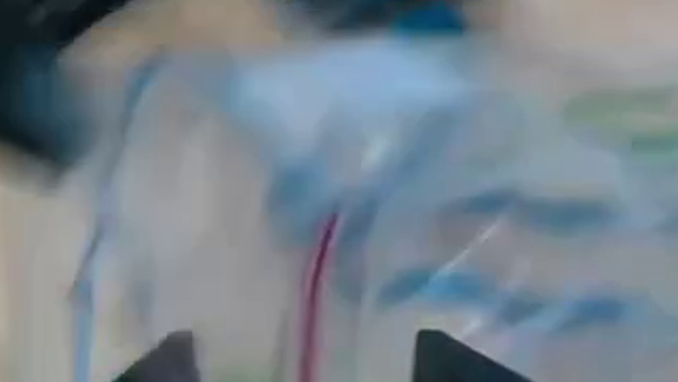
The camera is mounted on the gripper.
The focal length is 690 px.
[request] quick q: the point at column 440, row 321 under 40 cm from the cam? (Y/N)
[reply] Y
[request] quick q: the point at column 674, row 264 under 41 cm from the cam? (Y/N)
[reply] Y
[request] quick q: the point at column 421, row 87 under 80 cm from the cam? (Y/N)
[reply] Y
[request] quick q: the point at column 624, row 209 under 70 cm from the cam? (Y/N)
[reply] Y
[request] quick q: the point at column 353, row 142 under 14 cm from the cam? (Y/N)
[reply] N
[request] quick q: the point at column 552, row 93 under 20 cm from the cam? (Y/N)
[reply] N
